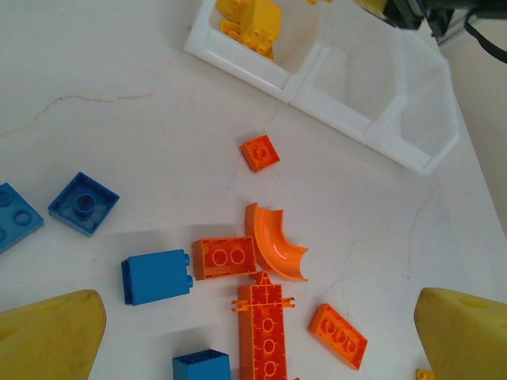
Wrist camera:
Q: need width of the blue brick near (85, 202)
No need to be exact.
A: The blue brick near (85, 202): about 3 centimeters.
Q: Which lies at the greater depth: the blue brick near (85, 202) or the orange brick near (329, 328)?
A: The orange brick is further away.
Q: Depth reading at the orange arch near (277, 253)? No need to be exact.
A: Looks like 29 centimeters.
